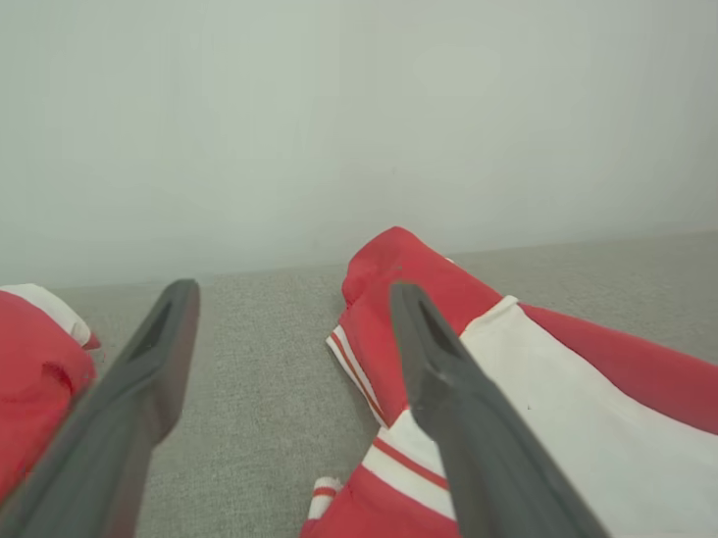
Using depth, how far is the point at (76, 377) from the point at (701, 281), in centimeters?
49.0
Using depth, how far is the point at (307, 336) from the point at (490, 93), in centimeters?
38.8
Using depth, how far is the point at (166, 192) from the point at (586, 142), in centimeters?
50.6
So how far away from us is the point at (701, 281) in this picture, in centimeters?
45.0
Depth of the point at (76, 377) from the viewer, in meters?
0.217
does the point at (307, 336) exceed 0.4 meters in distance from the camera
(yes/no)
No.
